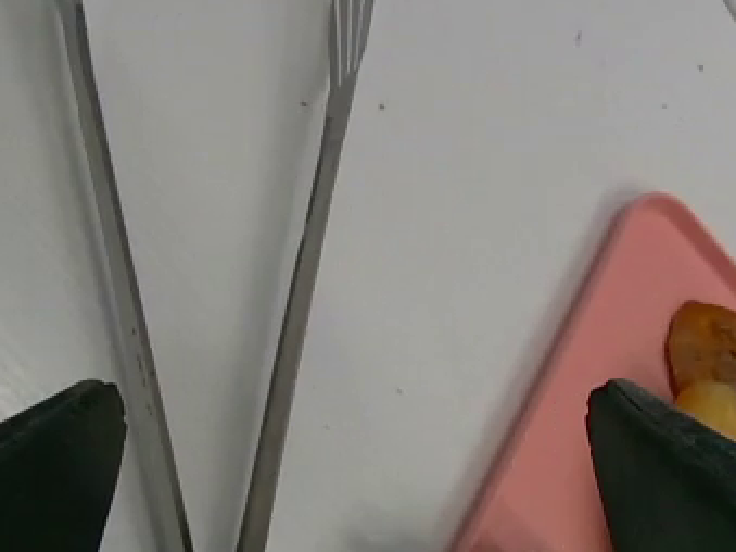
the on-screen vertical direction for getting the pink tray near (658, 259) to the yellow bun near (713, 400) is down
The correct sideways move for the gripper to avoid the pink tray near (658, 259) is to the left.
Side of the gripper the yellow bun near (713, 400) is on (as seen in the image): right
